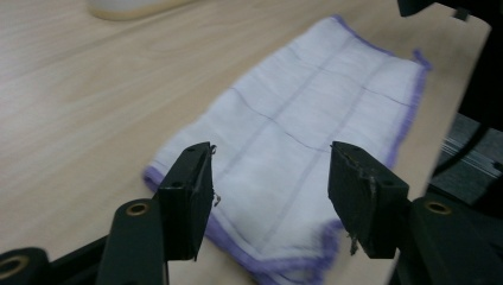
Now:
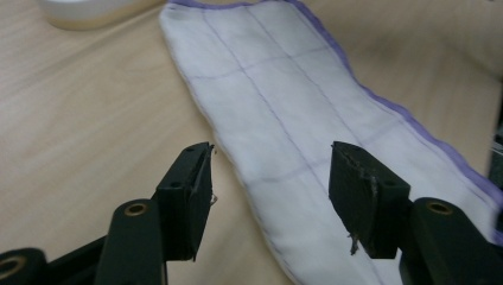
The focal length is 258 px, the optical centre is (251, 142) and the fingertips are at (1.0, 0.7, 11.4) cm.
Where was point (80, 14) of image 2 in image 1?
[117, 7]
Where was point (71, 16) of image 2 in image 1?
[109, 7]
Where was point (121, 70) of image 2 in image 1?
[146, 49]
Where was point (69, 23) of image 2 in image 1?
[107, 13]
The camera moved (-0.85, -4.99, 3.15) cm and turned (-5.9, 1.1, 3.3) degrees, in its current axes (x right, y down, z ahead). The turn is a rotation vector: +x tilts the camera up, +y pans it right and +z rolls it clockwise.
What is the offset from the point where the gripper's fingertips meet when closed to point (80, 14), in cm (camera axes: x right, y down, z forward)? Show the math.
In image 1: (117, 7)
Lens distortion: small
Corrected for the turn = (117, 7) rotated by (5.9, -1.1, -3.3) degrees = (93, -22)
Shift in y = -22 - 14 = -36 px
Pixels from centre = -22 - 142 = -164 px
Depth = (focal length * move down - pixels from centre * move ahead) / shift = (258 * (-4.99) - (-164) * 3.15) / (-36) = (-1287.42 - (-516.6)) / (-36) = -770.82 / (-36) = 21.4 cm
Right of the camera ~ -14.3 cm
Down from the camera ~ -10.7 cm
From the fingertips = (right, down, depth) - fingertips = (-14.3, -10.7, 21.4) - (1.0, 0.7, 11.4) = (-15.3, -11.4, 10.0) cm
Between the fingers? no
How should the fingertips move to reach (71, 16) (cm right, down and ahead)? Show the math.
In image 1: (109, 7)
Lens distortion: small
Corrected for the turn = (109, 7) rotated by (5.9, -1.1, -3.3) degrees = (85, -21)
Shift in y = -21 - 16 = -37 px
Pixels from centre = -21 - 142 = -163 px
Depth = (focal length * move down - pixels from centre * move ahead) / shift = (258 * (-4.99) - (-163) * 3.15) / (-37) = (-1287.42 - (-513.45)) / (-37) = -773.97 / (-37) = 20.9 cm
Right of the camera ~ -14.7 cm
Down from the camera ~ -10.4 cm
From the fingertips = (right, down, depth) - fingertips = (-14.7, -10.4, 20.9) - (1.0, 0.7, 11.4) = (-15.7, -11.1, 9.5) cm
Between the fingers? no
